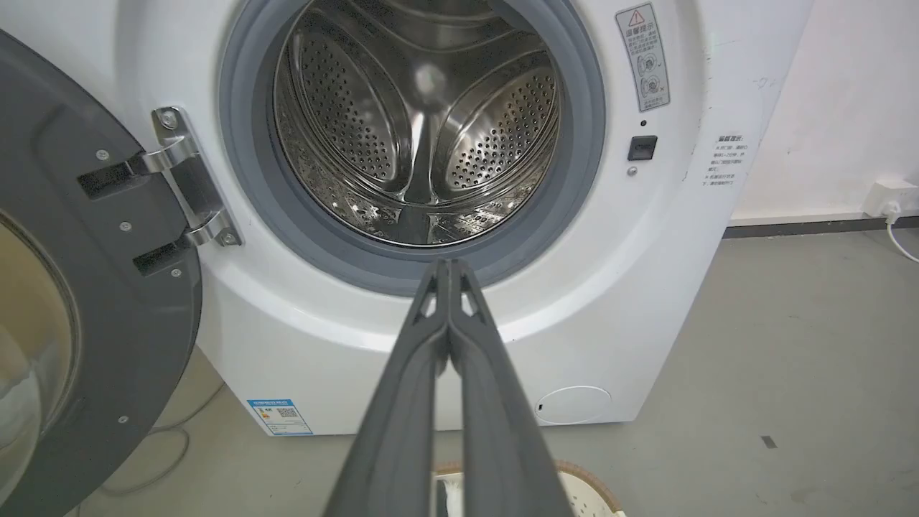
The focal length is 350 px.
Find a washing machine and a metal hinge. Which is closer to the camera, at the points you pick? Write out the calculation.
Washing machine: at (266, 149), depth ≈ 34.6 cm
Metal hinge: at (176, 156), depth ≈ 29.5 cm
Compare the depths: 29.5 < 34.6
Answer: metal hinge
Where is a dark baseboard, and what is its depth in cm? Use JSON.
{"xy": [834, 225], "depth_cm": 95.7}
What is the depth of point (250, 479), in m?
0.561
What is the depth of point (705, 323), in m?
0.753
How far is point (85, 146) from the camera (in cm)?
24.2
